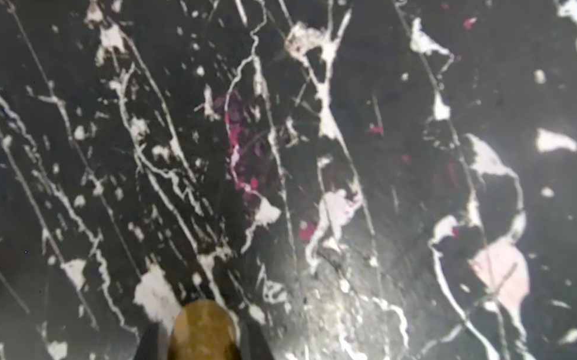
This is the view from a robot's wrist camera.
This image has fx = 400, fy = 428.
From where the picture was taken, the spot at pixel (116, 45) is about 9.0 cm away.
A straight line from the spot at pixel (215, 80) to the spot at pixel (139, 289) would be 5.6 cm long.
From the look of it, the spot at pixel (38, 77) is 8.8 cm from the camera.
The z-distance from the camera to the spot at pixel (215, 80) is 9.7 cm.
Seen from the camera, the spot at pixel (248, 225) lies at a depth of 10.6 cm.
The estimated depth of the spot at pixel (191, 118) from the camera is 9.8 cm.
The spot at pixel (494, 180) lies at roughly 11.7 cm from the camera.
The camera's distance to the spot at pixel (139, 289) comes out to 10.4 cm.
